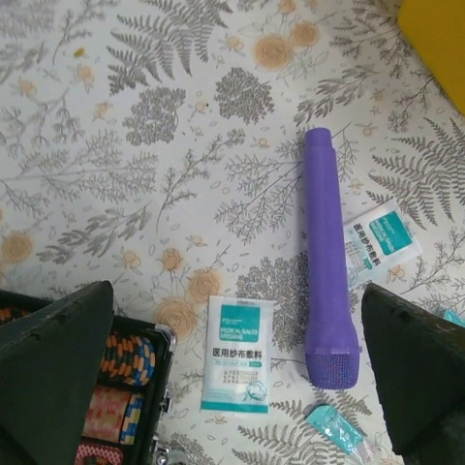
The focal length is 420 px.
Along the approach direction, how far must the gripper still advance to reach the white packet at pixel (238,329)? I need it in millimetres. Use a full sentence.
Ignoring sideways offset, the white packet at pixel (238,329) is ahead of the fingertips along the tool axis by 96 mm.
